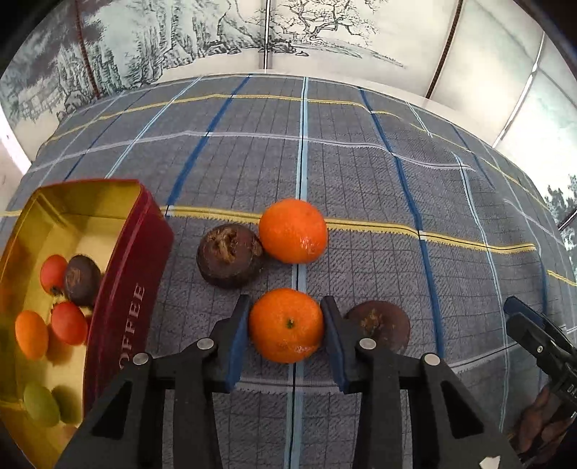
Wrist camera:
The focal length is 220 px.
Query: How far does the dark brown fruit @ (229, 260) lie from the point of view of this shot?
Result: 115 millimetres
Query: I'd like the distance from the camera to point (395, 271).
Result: 145 millimetres
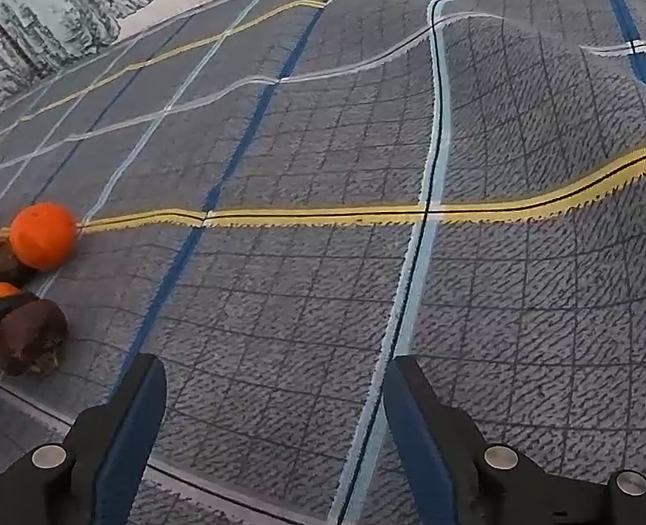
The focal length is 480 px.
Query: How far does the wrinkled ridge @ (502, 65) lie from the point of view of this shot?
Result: 170 millimetres
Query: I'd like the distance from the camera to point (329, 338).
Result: 149 millimetres
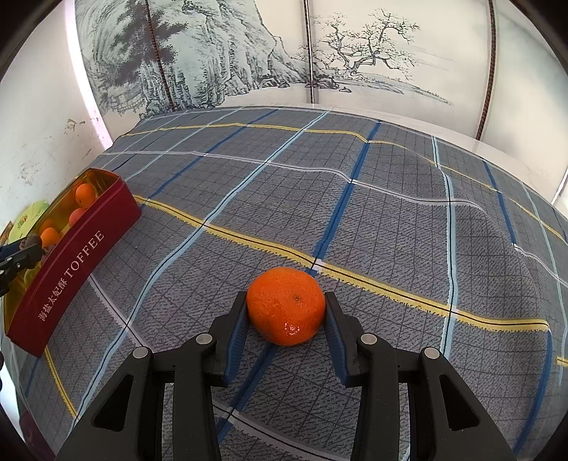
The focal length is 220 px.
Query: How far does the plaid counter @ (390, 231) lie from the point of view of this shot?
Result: 161 millimetres
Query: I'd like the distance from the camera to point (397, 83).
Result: 395 millimetres
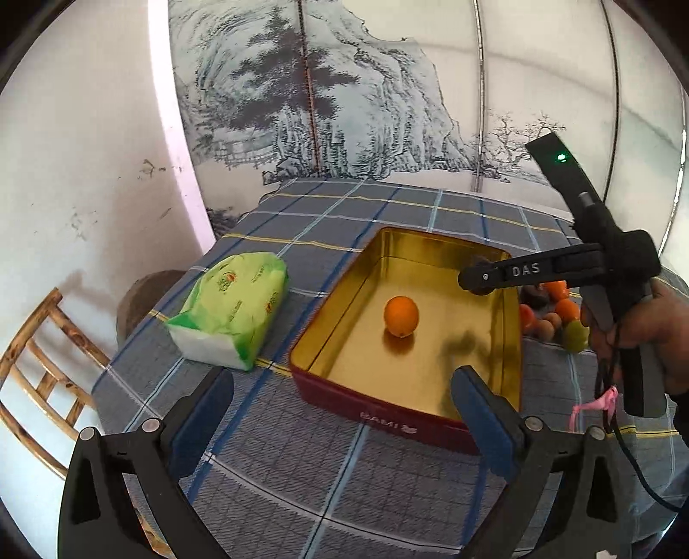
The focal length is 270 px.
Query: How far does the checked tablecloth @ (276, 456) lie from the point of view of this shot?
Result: 176 millimetres
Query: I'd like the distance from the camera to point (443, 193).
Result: 587 millimetres
